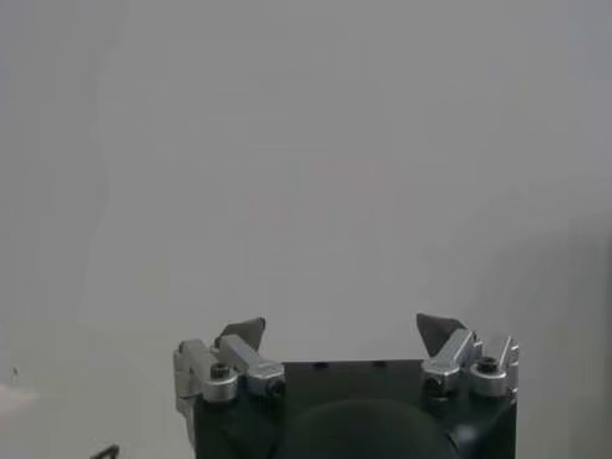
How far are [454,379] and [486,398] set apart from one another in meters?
0.013

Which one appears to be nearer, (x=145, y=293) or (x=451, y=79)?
(x=145, y=293)

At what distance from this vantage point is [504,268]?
550mm

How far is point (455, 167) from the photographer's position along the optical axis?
0.559m

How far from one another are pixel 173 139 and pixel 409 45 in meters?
0.341

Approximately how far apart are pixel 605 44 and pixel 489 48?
0.648 ft

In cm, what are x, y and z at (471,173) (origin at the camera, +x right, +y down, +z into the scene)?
(23.2, -7.7, 56.1)

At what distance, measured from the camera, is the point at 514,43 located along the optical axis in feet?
1.931

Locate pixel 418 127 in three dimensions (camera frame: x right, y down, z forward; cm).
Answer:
(15.5, -13.9, 55.7)

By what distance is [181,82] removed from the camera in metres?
0.528

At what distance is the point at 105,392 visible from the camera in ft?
1.624

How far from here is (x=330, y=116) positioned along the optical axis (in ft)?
1.787

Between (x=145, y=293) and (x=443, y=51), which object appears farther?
(x=443, y=51)

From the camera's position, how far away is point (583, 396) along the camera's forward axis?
1.757 ft

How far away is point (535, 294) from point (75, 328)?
0.597 metres

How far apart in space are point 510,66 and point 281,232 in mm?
414

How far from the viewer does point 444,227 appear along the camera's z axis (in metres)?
0.548

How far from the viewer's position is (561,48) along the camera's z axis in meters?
0.597

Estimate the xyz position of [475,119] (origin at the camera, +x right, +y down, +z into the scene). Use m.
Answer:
(0.241, -0.156, 0.569)

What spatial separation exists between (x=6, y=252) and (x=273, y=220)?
31.8 cm
